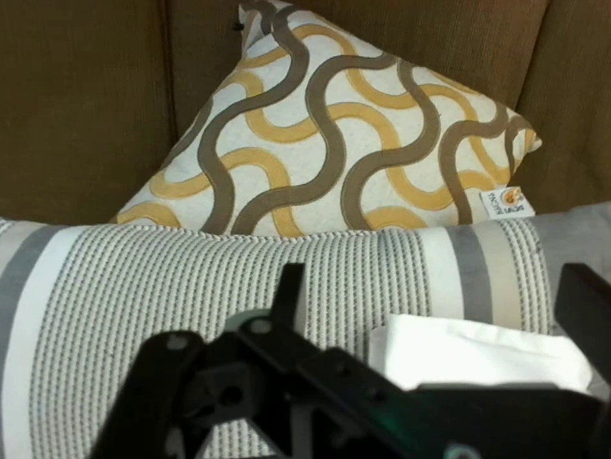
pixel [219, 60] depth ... 72.7 centimeters.
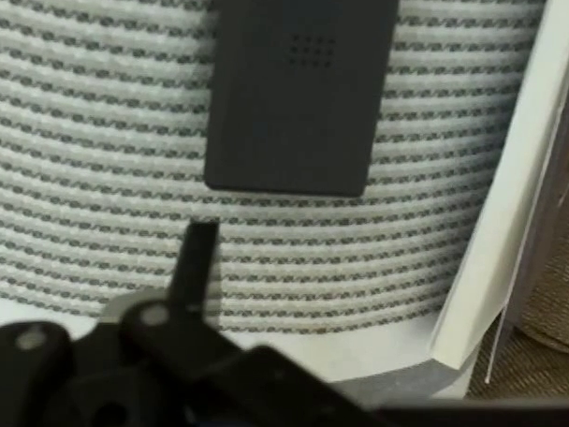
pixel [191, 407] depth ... 9.9 centimeters.
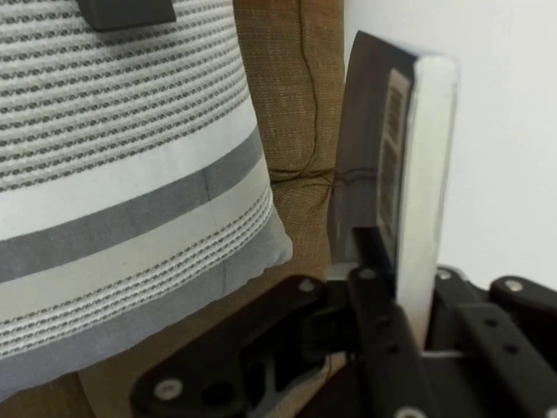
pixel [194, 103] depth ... 26.6 centimeters.
